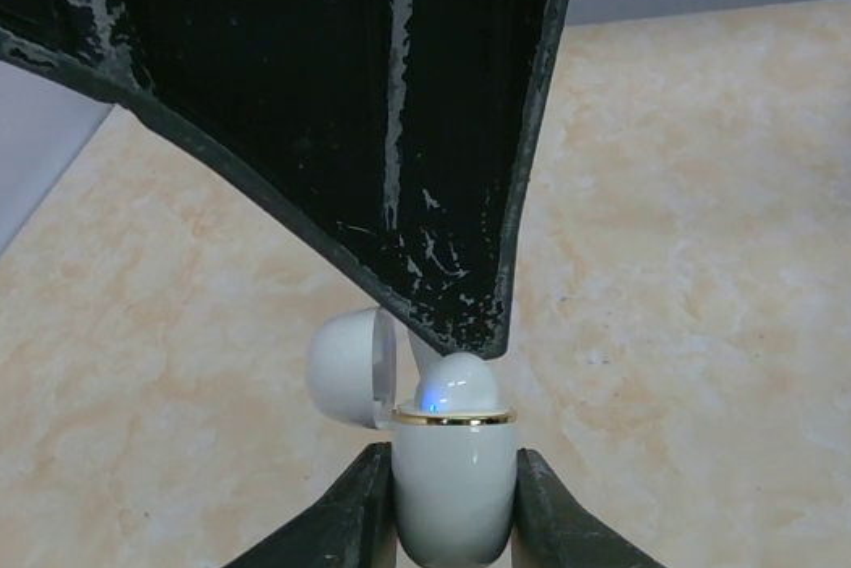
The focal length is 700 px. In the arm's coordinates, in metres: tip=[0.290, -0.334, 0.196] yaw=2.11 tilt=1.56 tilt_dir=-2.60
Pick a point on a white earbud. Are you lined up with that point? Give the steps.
White earbud: at (452, 426)
Going straight down, the gripper lands at: (451, 467)
Error right in the picture ≈ 0.008 m
Error up in the picture ≈ -0.013 m (measured parallel to the ground, though from here the point appears above the landing spot)
Picture right, in the arm's axes = (cos(yaw), sin(yaw)) = (cos(2.11), sin(2.11)) = (-0.513, 0.858)
Picture up, in the arm's axes = (-sin(yaw), cos(yaw)) = (-0.858, -0.513)
Move = error right × picture right + error up × picture up = 0.008 × (-0.513, 0.858) + (-0.013) × (-0.858, -0.513) = (0.007, 0.014) m
Goal = tip + move = (0.290, -0.334) + (0.007, 0.014) = (0.297, -0.320) m
Distance to move = √(0.007² + 0.014²) = 0.016 m
Lined up (within 0.02 m)? 0.016 < 0.02, so yes
